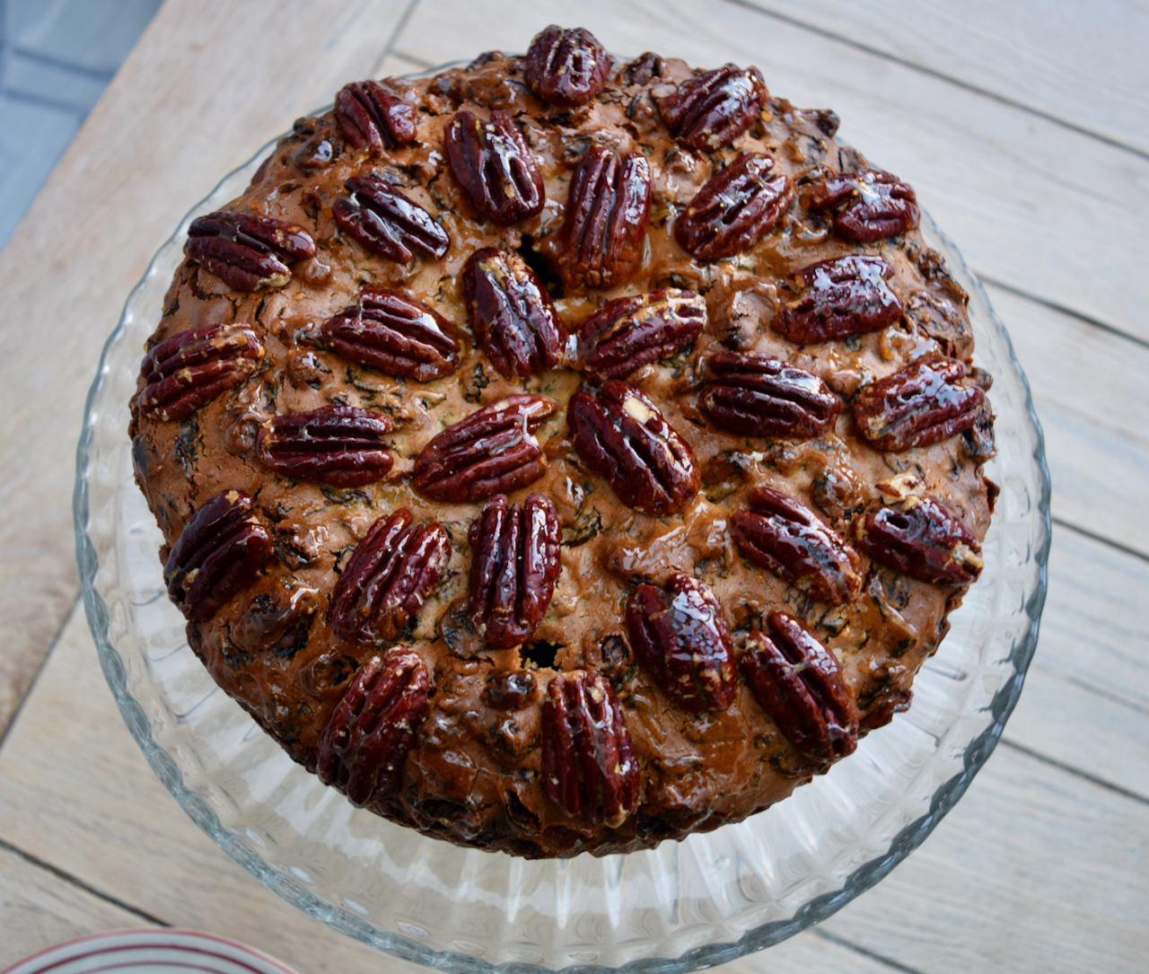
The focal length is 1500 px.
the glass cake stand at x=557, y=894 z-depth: 42 centimetres
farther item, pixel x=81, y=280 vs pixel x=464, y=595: pixel x=81, y=280
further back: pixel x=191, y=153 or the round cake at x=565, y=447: pixel x=191, y=153
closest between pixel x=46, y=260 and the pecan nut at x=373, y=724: the pecan nut at x=373, y=724
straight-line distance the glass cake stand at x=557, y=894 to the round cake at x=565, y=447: 13 centimetres
